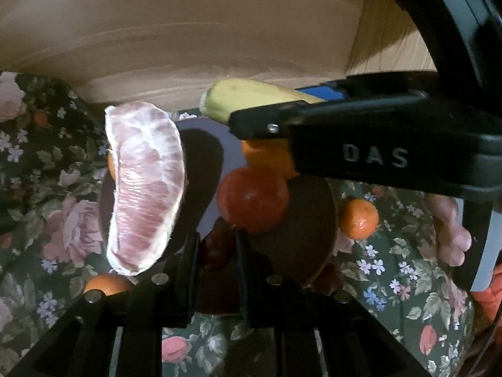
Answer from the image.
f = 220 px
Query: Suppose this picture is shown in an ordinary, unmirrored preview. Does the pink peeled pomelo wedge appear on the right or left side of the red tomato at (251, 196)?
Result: left
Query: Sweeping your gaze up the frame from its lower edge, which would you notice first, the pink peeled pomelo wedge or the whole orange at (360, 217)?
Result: the whole orange
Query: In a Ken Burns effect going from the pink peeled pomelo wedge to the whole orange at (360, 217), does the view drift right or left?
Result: right
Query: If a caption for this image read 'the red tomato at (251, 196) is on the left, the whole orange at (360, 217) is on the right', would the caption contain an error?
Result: no
